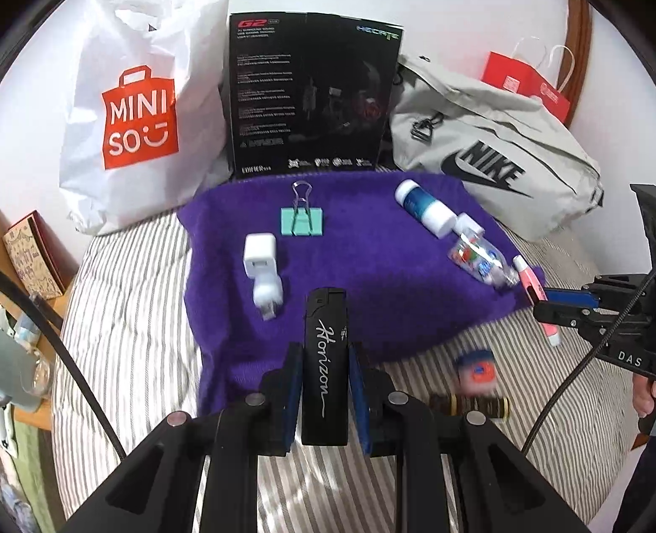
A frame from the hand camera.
Operator: Point to a white Miniso bag, then give the depth in centimeters.
Robot: (135, 113), 16.1 cm
Operator: Could you estimate how far the white charger located at (262, 254) is from the camera in centimeters?
Robot: Around 21.0 cm.
Operator: What depth does the camera see the colourful label located at (476, 257) at in centimeters?
Robot: The colourful label located at (476, 257) sits about 23.7 cm away.
Operator: how far away is point (433, 102) from point (291, 103)
Report lengths in centimeters.
Robot: approx 19.6 cm
